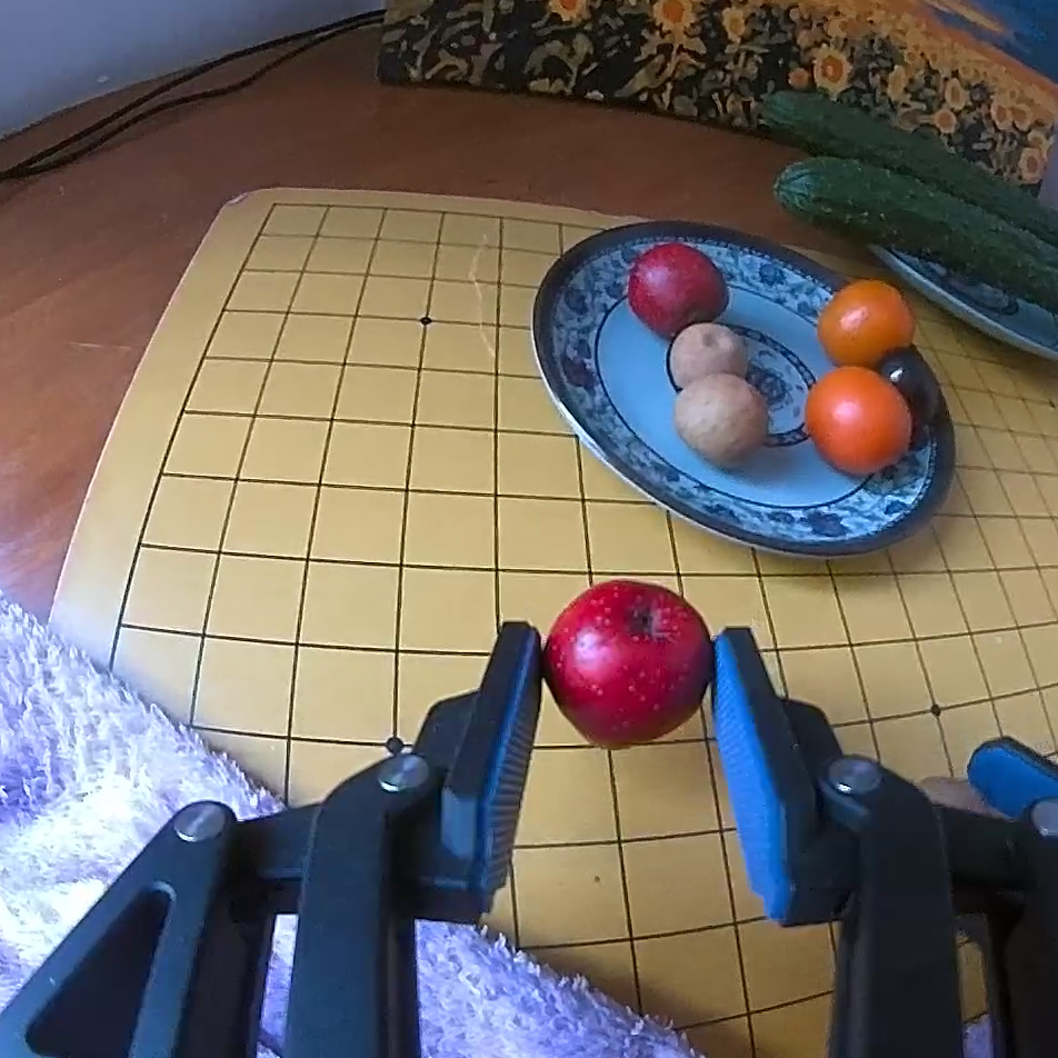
**Question:** Is the left half of the image free of the part of the yellow grid board at (342, 475)?
**Answer:** no

**Question:** Would the test x < width / 2 evaluate to true for the yellow grid board at (342, 475)?
**Answer:** yes

